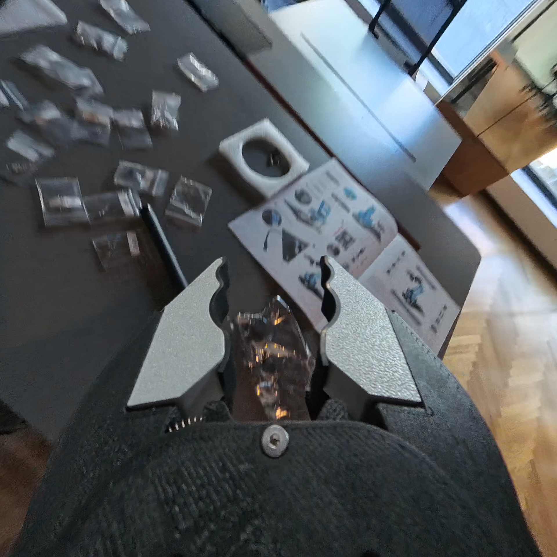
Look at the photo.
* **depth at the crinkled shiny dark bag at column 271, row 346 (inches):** 12.2
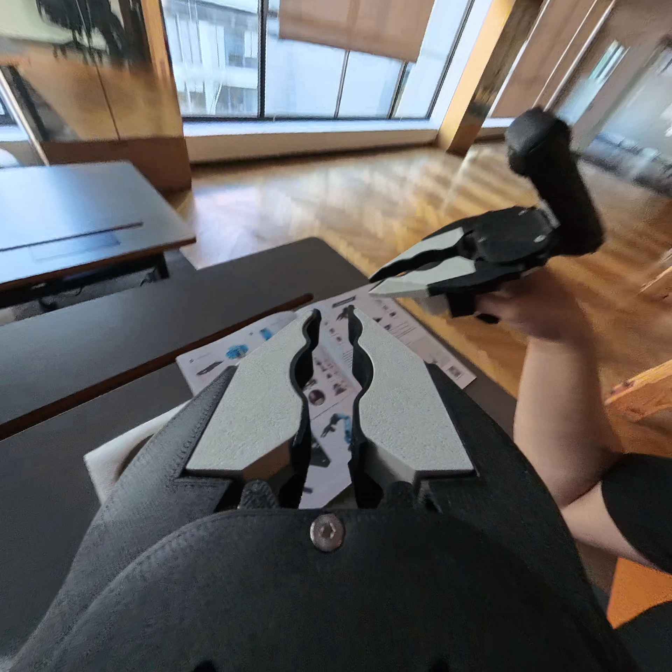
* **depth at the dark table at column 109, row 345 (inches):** 16.0
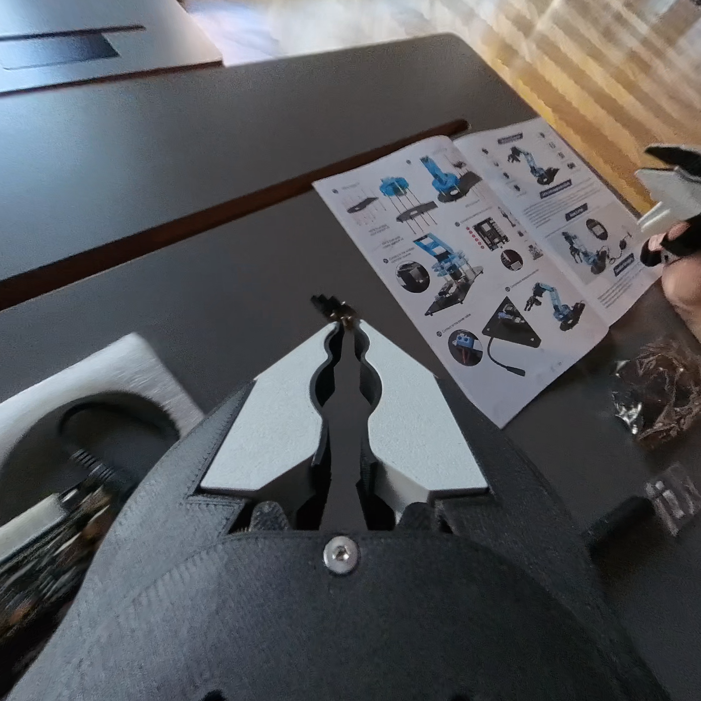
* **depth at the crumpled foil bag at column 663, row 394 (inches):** 11.1
